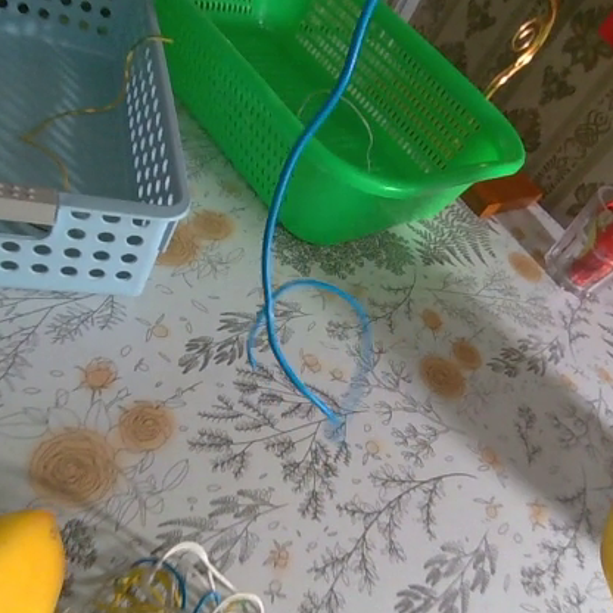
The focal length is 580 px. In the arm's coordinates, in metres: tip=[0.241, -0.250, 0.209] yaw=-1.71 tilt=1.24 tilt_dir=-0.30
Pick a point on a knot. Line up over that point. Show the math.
Knot: pixel (176, 612)
Spot straight below the gripper: below the image
Offset right in the image ≈ 0.013 m
Offset up in the image ≈ 0.042 m
Image right, in the arm's axes = (cos(yaw), sin(yaw)) = (cos(-1.71), sin(-1.71)) = (-0.139, -0.990)
Image up, in the arm's axes = (-sin(yaw), cos(yaw)) = (0.990, -0.139)
Move = offset right × image right + offset up × image up = 0.013 × (-0.139, -0.990) + 0.042 × (0.990, -0.139) = (0.040, -0.019) m
Goal = tip + move = (0.241, -0.250) + (0.040, -0.019) = (0.281, -0.269) m
Length of the move = √(0.040² + (-0.019)²) = 0.044 m
Lined up to begin with (within 0.02 m)? 0.044 ≥ 0.02, so no
